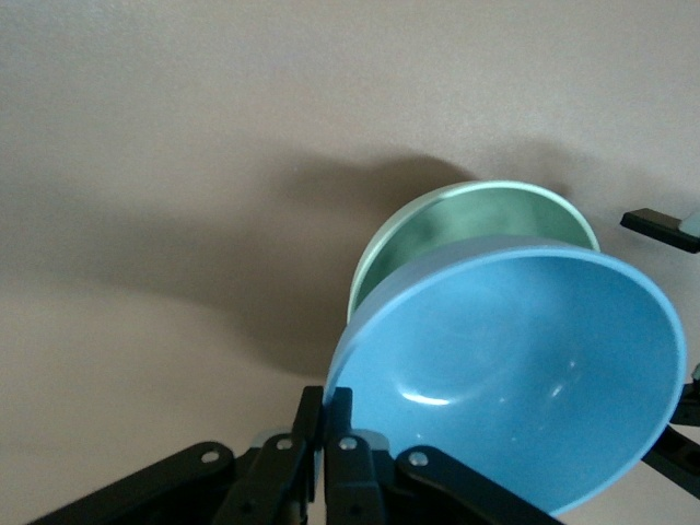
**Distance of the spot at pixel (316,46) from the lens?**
Looks like 20.3 cm.

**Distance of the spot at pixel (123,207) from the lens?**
Looks like 21.7 cm.

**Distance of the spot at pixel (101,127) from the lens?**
Looks like 20.2 cm.

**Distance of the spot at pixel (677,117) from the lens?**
Looks like 24.4 cm.

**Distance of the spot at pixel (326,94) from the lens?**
Looks like 21.2 cm.

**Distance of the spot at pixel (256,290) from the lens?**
Looks like 24.5 cm.

